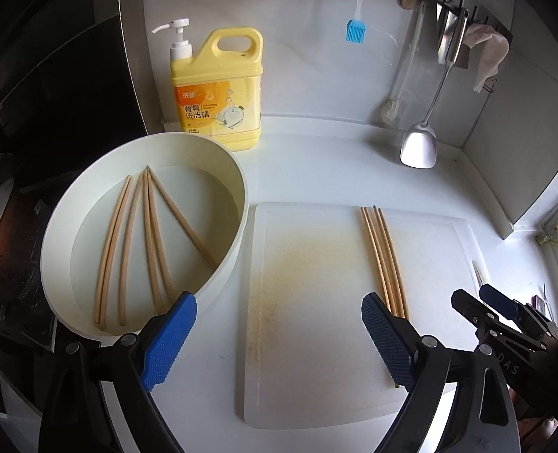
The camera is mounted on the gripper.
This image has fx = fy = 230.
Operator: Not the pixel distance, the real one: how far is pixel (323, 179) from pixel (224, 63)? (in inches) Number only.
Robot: 9.3
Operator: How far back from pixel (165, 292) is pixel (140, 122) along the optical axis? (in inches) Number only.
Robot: 3.6
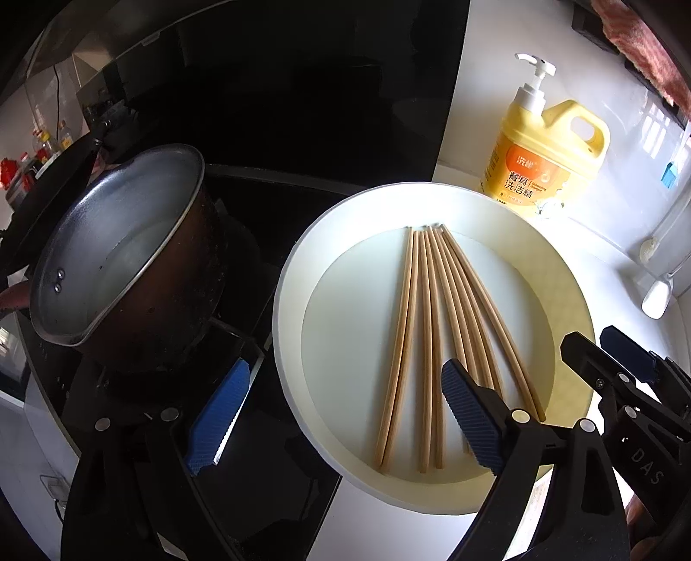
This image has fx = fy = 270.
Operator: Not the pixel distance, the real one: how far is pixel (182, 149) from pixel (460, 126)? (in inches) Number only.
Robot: 13.4
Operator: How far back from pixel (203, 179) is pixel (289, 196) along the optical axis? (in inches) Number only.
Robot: 8.1
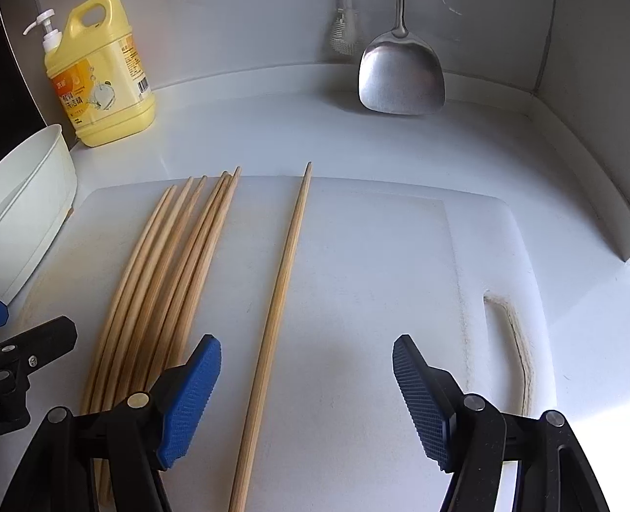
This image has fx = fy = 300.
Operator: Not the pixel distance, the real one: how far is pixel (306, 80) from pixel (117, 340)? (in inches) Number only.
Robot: 14.1
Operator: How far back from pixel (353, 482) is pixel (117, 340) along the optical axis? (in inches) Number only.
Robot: 1.7
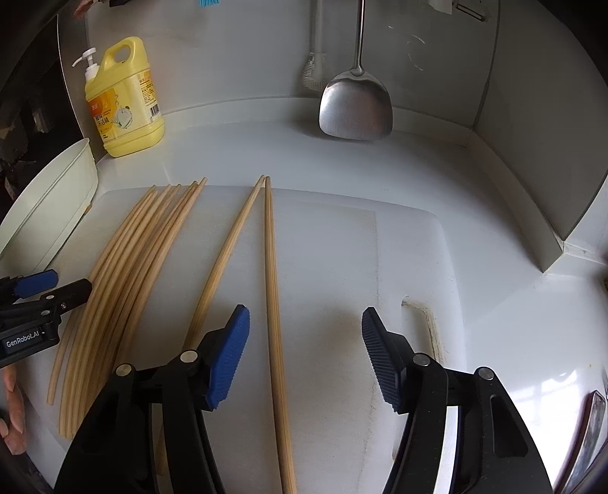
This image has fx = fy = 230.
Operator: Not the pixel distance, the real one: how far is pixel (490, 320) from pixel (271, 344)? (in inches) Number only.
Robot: 6.2
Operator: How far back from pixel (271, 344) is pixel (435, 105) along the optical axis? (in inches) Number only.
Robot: 6.2
